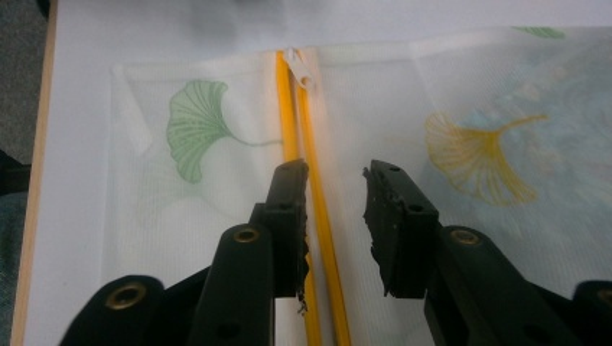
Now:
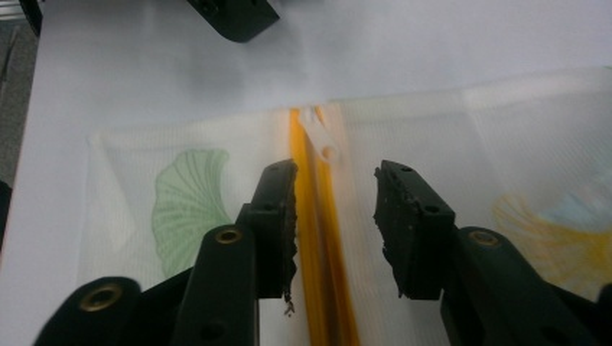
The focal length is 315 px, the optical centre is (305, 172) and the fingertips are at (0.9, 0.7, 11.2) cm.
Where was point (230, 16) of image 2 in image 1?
out of view
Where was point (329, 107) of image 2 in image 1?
[307, 51]
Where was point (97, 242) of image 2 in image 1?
[121, 150]
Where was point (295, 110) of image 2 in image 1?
[280, 51]
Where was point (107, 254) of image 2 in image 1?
[130, 156]
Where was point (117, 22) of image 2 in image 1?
out of view
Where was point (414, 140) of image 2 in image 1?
[372, 77]
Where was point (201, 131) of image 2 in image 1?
[204, 68]
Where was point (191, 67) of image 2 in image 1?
[192, 16]
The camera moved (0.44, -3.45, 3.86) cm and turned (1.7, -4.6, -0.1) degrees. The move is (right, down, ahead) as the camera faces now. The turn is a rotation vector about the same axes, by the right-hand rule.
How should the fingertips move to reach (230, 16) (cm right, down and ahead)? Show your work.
Same point in image 1: out of view, so can't triangulate
Estimated depth ≈ 12.0 cm
Right of the camera = (x − centre x) × depth ÷ focal length = (230 − 305) × 12.0 ÷ 315 = -2.9 cm
Down from the camera = (y − centre y) × depth ÷ focal length = (16 − 172) × 12.0 ÷ 315 = -5.9 cm
From the fingertips = (right, down, depth) − fingertips = (-2.9, -5.9, 12.0) − (0.9, 0.7, 11.2) = (-3.8, -6.6, 0.8) cm
Would the fingertips close on that exact spot? no
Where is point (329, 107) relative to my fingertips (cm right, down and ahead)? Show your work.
Same point in image 1: (307, 51)
Lens distortion: small
Corrected for the turn = (307, 51) rotated by (-1.7, 4.6, 0.1) degrees = (332, 61)
Disparity in y = 61 − 107 = -46 px
Pixels from centre = 61 − 172 = -111 px
Depth = (focal length × move down − pixels from centre × move ahead) ÷ disparity = (315 × (-3.45) − (-111) × 3.86) ÷ (-46) = (-1086.75 − (-428.46)) ÷ (-46) = -658.29 ÷ (-46) = 14.3 cm
Right of the camera = (x − centre x) × depth ÷ focal length = (329 − 305) × 14.3 ÷ 315 = 1.1 cm
Down from the camera = (y − centre y) × depth ÷ focal length = (107 − 172) × 14.3 ÷ 315 = -3.0 cm
From the fingertips = (right, down, depth) − fingertips = (1.1, -3.0, 14.3) − (0.9, 0.7, 11.2) = (0.2, -3.7, 3.1) cm
Would the fingertips close on that exact spot? no
